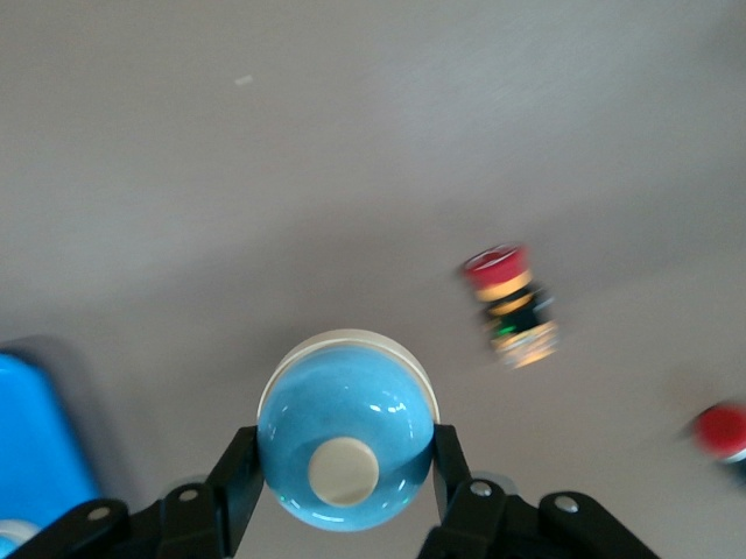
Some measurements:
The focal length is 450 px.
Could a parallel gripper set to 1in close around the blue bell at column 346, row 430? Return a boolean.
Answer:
false
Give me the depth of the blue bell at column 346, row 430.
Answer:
roughly 5.1in
